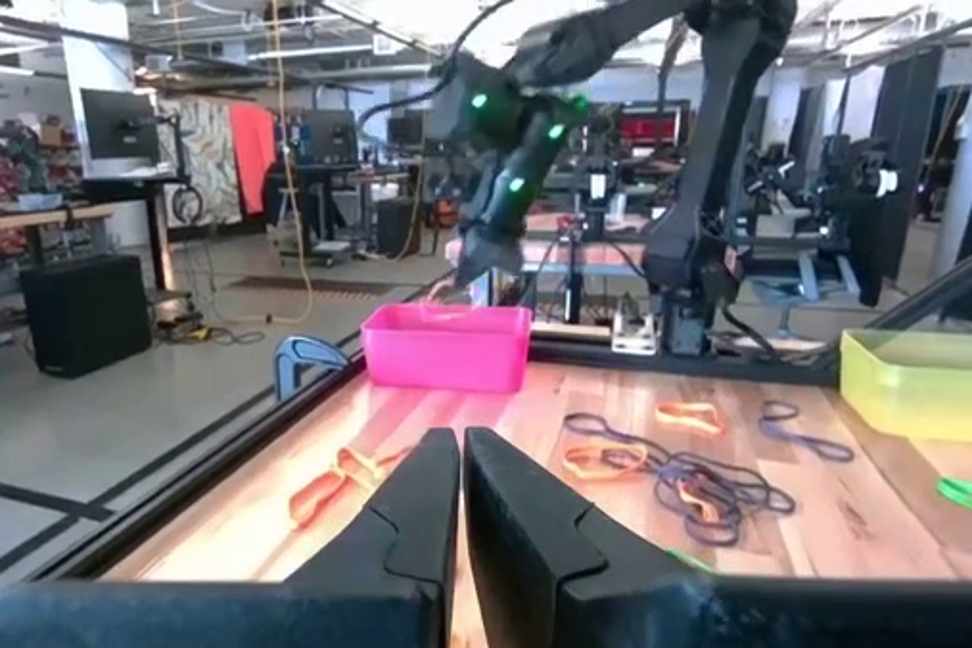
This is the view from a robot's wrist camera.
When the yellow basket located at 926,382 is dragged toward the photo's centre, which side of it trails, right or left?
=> Right
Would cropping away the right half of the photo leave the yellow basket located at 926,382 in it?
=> No
